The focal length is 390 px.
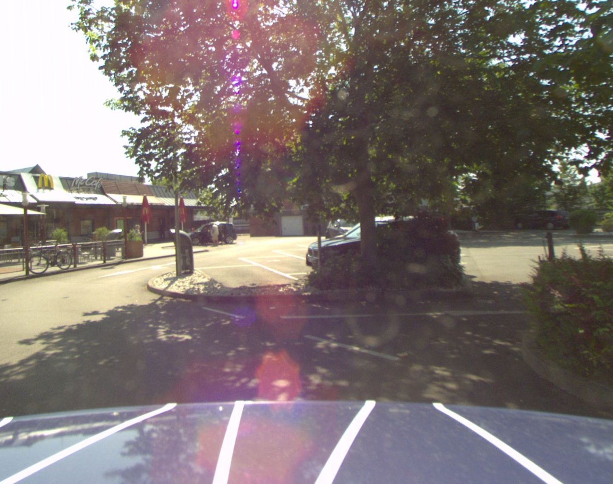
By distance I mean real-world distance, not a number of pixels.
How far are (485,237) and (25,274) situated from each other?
30178mm

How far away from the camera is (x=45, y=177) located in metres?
22.7

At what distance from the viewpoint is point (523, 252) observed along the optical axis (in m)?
19.9

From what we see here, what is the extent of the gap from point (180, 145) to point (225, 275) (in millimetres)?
5178

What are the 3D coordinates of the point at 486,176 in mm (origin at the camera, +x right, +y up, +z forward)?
(2860, 1103, 6849)

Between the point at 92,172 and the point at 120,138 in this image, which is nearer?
the point at 120,138

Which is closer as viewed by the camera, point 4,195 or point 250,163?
point 250,163

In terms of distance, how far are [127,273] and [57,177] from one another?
15803 mm

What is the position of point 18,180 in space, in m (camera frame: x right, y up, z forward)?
(-18.23, 3.84, 21.49)

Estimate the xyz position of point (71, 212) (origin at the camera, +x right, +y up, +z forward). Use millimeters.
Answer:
(-16815, 2018, 25172)

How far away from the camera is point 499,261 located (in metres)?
17.0

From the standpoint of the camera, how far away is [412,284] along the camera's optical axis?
9.28m

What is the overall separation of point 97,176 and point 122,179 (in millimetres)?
2787

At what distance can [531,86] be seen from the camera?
5507mm

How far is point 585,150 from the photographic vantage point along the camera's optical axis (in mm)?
7413

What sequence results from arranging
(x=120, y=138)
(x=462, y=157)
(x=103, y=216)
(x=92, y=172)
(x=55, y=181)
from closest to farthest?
(x=462, y=157) < (x=120, y=138) < (x=55, y=181) < (x=103, y=216) < (x=92, y=172)

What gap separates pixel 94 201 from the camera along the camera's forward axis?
25522 millimetres

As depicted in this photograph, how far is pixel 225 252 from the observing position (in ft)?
71.9

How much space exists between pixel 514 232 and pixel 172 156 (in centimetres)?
3273

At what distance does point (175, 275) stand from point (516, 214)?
34.5 m

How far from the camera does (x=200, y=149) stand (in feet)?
31.3

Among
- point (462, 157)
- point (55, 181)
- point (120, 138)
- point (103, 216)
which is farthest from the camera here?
point (103, 216)

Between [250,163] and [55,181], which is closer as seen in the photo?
[250,163]
